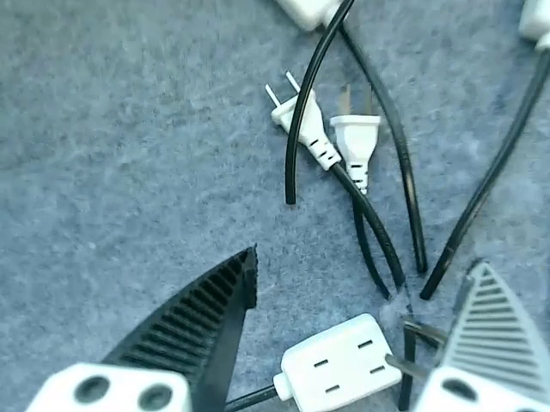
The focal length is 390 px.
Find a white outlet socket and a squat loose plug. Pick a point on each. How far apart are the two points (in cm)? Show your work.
White outlet socket: at (335, 370), depth: about 17.4 cm
Squat loose plug: at (357, 138), depth: about 18.1 cm
Gap across the image: about 10.5 cm
Depth gap = 18.1 - 17.4 = 0.7 cm
Straight-line distance = sqrt(gap across the image^2 + depth gap^2) = sqrt(10.5^2 + 0.7^2) = 10.5 cm
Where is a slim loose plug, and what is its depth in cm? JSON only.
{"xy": [302, 120], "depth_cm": 18.5}
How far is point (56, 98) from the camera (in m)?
0.214
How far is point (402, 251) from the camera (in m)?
0.187
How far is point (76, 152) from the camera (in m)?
0.213
